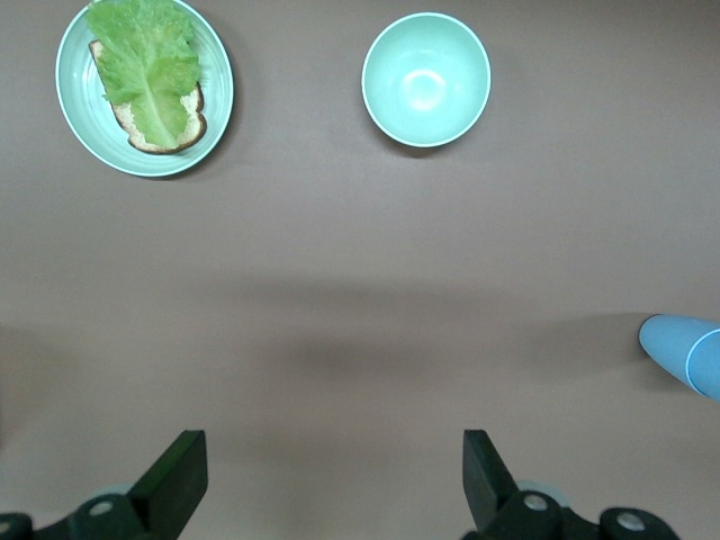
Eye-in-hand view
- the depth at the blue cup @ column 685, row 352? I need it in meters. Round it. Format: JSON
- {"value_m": 0.46}
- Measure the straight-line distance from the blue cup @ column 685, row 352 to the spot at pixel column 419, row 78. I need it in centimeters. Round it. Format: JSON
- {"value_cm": 42}
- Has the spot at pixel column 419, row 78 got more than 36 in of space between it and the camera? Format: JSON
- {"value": false}
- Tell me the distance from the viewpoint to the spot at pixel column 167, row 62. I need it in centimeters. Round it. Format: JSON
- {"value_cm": 47}
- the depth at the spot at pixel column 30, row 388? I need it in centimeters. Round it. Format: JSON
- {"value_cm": 58}
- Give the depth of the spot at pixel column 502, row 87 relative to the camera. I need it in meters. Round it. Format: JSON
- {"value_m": 0.51}
